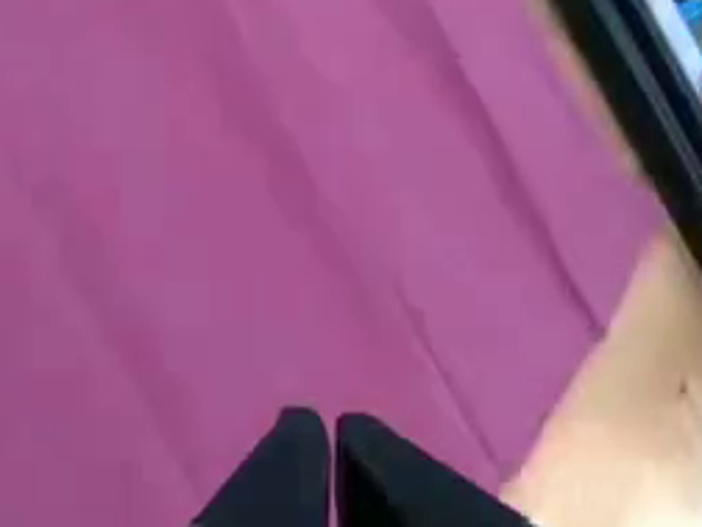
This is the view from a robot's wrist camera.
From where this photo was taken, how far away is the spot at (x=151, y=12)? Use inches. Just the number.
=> 10.8
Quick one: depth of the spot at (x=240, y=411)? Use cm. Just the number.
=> 24.8
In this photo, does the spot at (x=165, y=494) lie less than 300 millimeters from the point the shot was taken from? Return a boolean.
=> True
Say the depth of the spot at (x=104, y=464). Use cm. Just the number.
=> 21.2
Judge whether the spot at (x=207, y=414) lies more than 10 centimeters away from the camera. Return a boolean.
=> True
